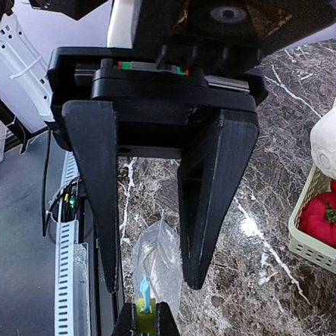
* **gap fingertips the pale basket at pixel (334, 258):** 21.7 cm
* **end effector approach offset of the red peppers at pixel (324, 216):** 14.0 cm
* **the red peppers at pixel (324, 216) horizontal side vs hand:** Right
